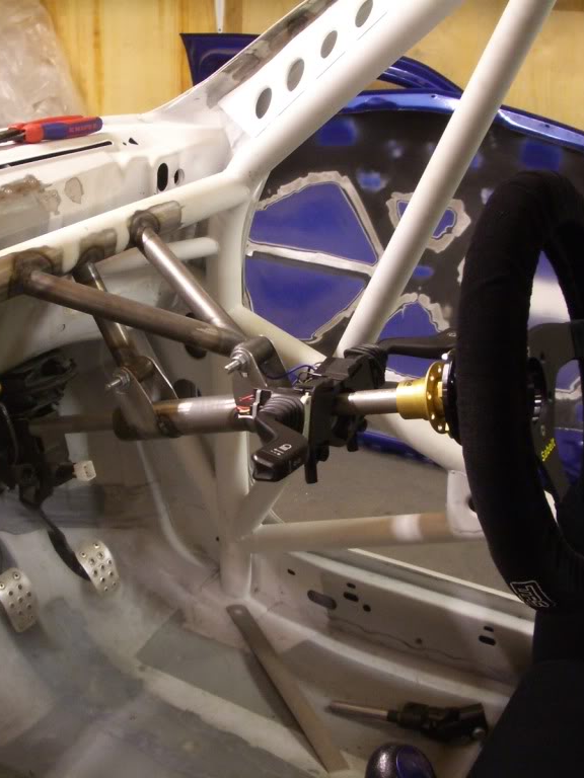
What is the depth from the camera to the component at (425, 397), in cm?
90.0
